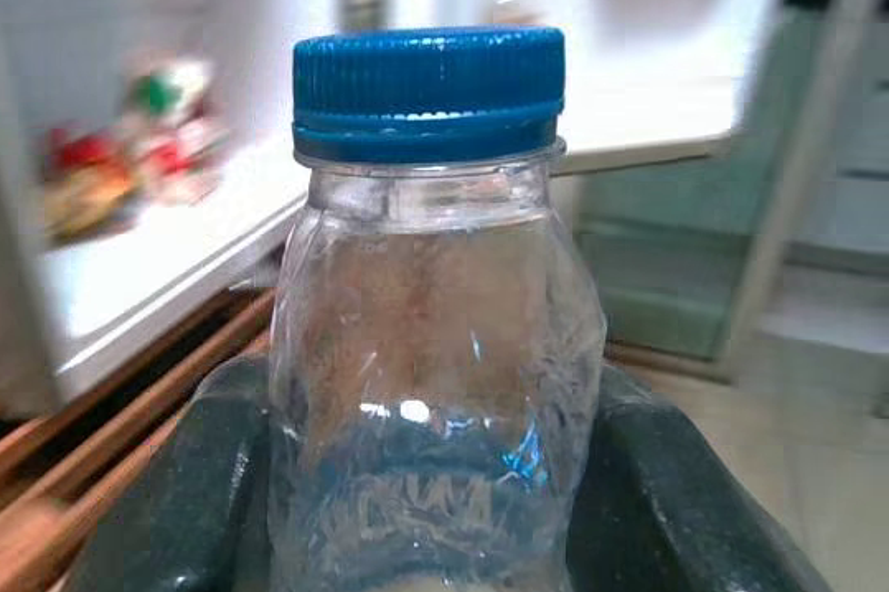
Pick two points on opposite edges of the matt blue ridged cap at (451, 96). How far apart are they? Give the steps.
True span ≈ 2.8 cm
Edge pixels: (294, 96), (564, 96)
Span in the image = 564 − 294 = 270 px
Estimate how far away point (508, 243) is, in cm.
7.2
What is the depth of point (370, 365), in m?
0.074
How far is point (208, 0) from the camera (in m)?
0.603
